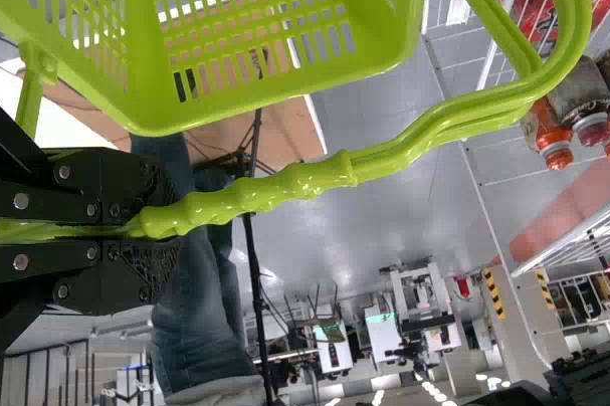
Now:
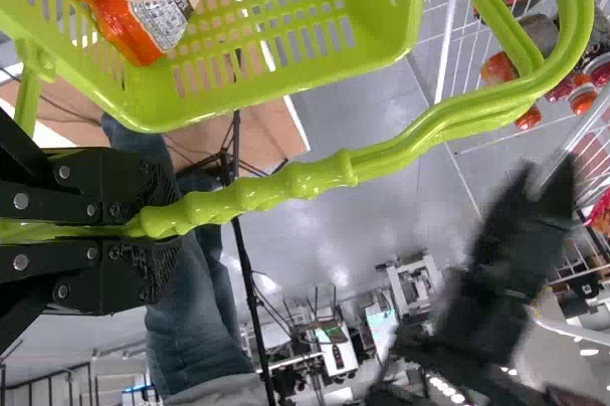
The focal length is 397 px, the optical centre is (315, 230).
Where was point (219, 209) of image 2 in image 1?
moved
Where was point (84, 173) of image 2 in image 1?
on the gripper
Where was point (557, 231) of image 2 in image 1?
moved
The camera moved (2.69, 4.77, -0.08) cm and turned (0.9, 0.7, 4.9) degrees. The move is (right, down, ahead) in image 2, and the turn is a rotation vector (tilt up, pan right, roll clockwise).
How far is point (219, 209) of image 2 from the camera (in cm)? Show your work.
Same point in image 1: it moved, so can't triangulate
Depth ≈ 17.8 cm
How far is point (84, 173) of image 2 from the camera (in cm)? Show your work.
Same point in image 1: it moves with the camera, so can't triangulate
Depth ≈ 15.4 cm
